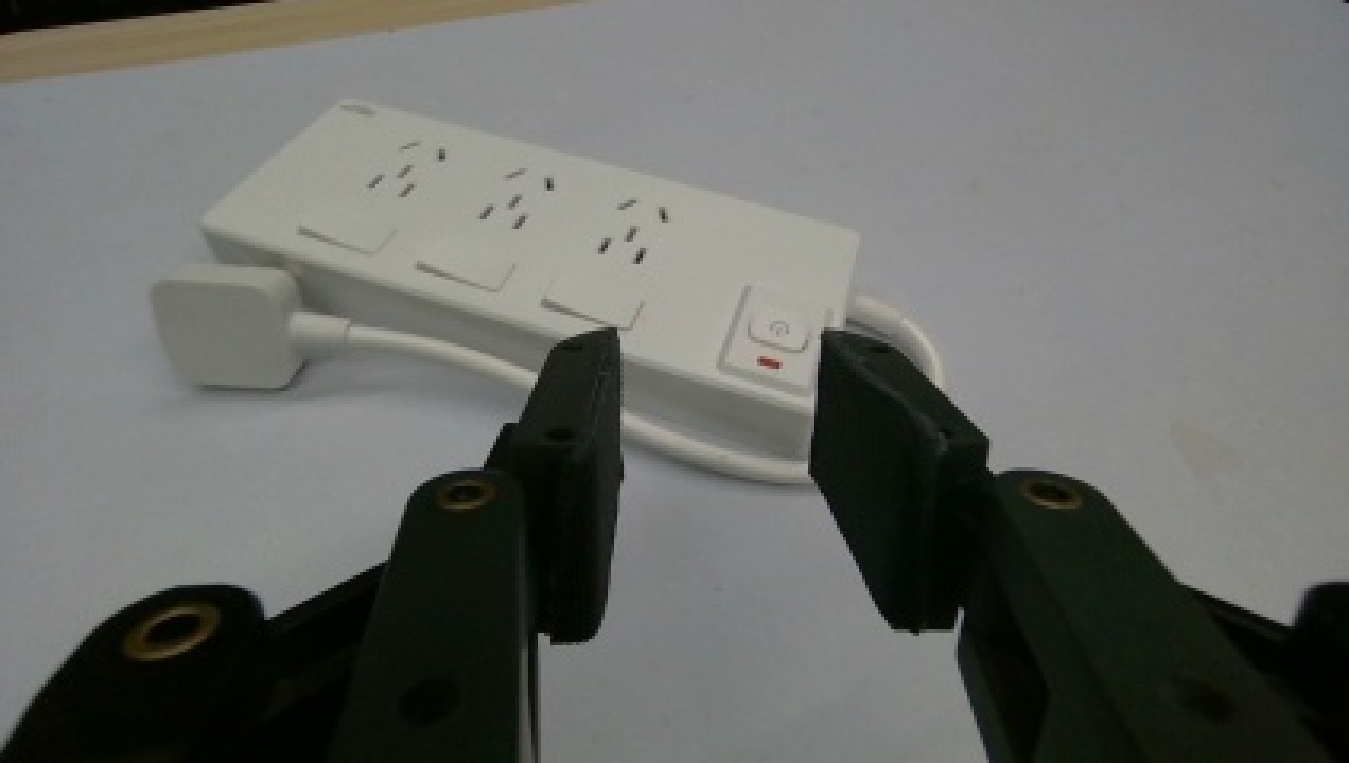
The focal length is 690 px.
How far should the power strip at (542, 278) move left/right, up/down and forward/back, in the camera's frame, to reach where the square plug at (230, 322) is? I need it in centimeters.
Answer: 8.7cm to the left / 1.6cm down / 2.1cm back
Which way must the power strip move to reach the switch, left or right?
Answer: right
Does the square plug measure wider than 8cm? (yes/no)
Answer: no
